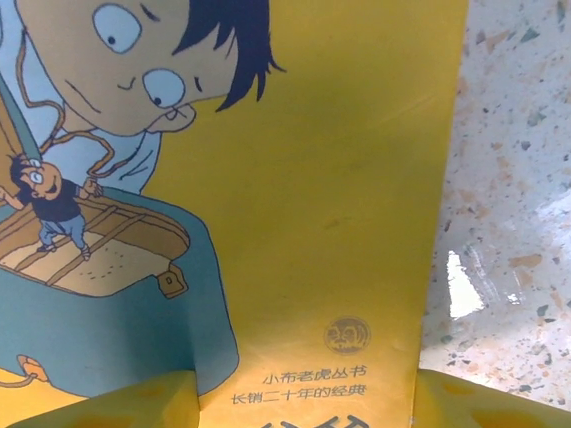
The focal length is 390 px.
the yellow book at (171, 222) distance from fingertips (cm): 4.9
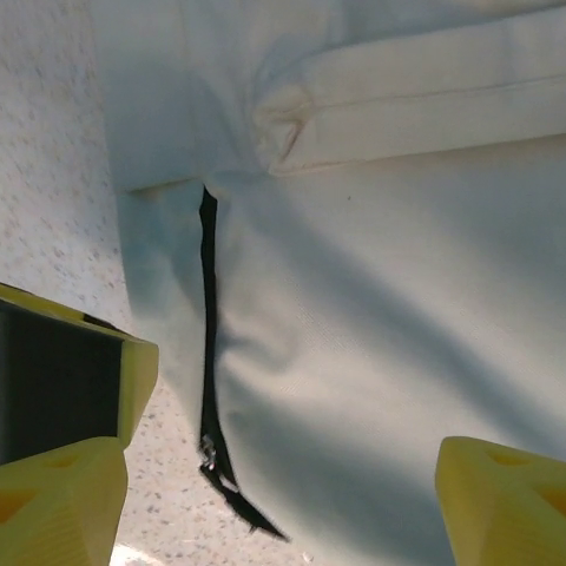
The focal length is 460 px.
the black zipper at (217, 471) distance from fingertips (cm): 10.5
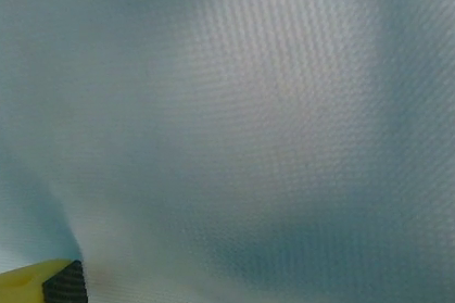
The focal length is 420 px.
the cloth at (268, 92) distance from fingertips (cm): 5.0
